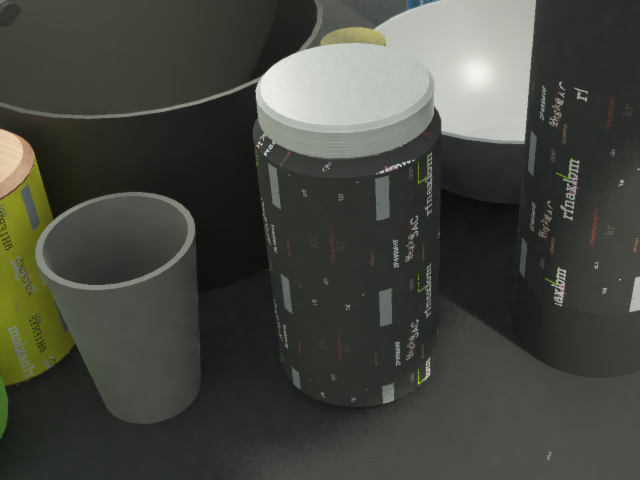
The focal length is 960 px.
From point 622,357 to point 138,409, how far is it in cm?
22.5

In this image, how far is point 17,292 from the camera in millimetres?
441

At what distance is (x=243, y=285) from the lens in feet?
1.712

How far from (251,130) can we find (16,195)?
118mm

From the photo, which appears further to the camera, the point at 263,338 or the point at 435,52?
the point at 435,52

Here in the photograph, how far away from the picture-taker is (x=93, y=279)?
44.7 cm

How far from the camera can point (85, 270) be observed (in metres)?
0.441

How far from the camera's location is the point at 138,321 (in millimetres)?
399

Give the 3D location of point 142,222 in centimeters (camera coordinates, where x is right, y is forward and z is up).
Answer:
(-8.2, 44.1, 0.8)

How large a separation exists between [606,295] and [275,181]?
15.7 cm

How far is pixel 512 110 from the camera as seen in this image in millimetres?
634

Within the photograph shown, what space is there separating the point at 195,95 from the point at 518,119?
0.218 m

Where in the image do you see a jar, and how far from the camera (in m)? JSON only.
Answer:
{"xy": [352, 219], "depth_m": 0.373}

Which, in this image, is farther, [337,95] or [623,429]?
[623,429]

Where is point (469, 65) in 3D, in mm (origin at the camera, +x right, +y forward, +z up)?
(100, 639, 116)

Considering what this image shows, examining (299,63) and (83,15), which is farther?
(83,15)

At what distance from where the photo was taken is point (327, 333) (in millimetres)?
414

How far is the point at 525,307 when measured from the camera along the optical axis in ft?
1.497
